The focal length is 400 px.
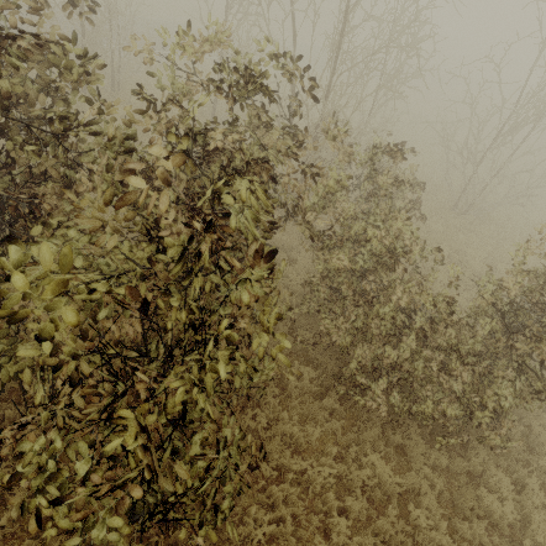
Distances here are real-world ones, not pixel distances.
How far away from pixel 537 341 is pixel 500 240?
38.3 ft

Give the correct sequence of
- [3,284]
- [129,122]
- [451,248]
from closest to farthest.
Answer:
[3,284] < [129,122] < [451,248]

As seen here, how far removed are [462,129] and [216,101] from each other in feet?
60.3

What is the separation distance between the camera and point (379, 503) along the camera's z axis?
24.1ft

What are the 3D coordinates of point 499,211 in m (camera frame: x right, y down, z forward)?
(10.53, -2.83, 17.60)

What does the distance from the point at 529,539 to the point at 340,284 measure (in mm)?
5734

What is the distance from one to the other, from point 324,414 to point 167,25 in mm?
28717

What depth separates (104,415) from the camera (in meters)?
3.43

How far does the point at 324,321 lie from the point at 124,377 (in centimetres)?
469

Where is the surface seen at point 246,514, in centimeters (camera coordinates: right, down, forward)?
(-42, 405, 674)

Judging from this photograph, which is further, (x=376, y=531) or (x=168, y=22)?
(x=168, y=22)

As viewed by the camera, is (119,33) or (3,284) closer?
(3,284)

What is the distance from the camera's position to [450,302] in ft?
23.3

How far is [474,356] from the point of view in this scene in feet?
22.9

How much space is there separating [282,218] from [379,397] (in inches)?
176

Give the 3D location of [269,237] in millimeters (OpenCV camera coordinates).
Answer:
(-23, -445, 4978)

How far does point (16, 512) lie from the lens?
10.4ft

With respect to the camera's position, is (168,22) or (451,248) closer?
(451,248)

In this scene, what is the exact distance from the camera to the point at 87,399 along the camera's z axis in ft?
12.0

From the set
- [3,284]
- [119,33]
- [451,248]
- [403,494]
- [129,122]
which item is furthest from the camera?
[119,33]

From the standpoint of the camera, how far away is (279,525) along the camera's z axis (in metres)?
6.77

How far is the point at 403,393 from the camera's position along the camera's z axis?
843cm
